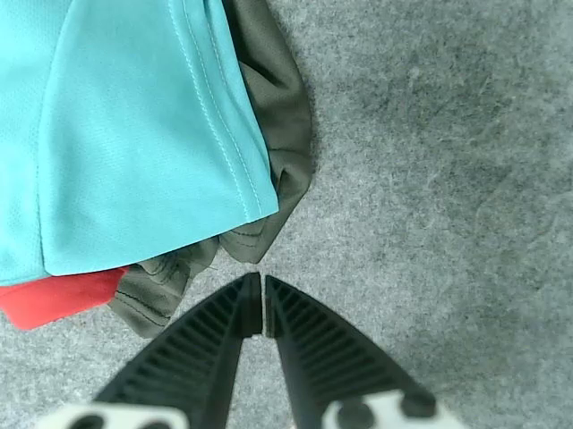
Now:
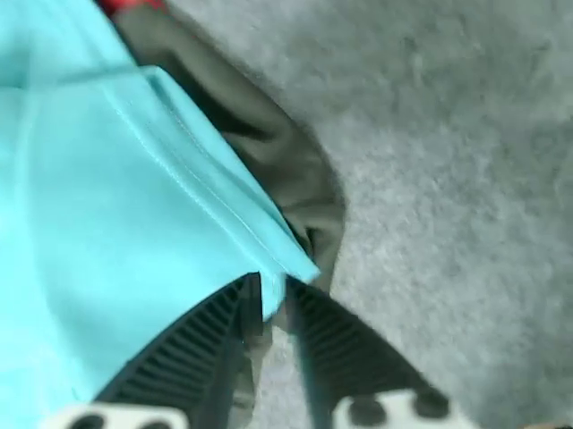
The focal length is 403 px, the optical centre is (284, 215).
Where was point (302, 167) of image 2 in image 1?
[295, 122]
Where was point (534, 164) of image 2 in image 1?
[469, 192]
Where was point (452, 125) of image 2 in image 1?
[421, 138]
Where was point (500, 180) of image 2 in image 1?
[441, 195]
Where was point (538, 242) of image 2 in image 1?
[450, 255]
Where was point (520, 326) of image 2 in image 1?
[413, 319]
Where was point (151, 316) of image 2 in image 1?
[133, 184]
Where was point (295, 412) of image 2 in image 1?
hidden
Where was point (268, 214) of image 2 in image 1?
[257, 144]
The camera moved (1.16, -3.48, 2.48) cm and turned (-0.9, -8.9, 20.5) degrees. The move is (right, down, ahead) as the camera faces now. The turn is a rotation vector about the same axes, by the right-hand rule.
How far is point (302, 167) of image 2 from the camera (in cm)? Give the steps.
In image 1: (295, 122)
Lens distortion: small
Without the rotation = (295, 122) rotated by (0.9, 8.9, -20.5) degrees = (322, 105)
Disparity in y = 105 − 167 = -62 px
Pixels from centre = 105 − 215 = -110 px
Depth = (focal length × move down − pixels from centre × move ahead) ÷ disparity = (403 × (-3.48) − (-110) × 2.48) ÷ (-62) = (-1402.44 − (-272.8)) ÷ (-62) = -1129.64 ÷ (-62) = 18.2 cm
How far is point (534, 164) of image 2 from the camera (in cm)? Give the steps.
In image 1: (469, 192)
Lens distortion: small
Without the rotation = (469, 192) rotated by (0.9, 8.9, -20.5) degrees = (527, 103)
Disparity in y = 103 − 164 = -61 px
Pixels from centre = 103 − 215 = -112 px
Depth = (focal length × move down − pixels from centre × move ahead) ÷ disparity = (403 × (-3.48) − (-112) × 2.48) ÷ (-61) = (-1402.44 − (-277.76)) ÷ (-61) = -1124.68 ÷ (-61) = 18.4 cm
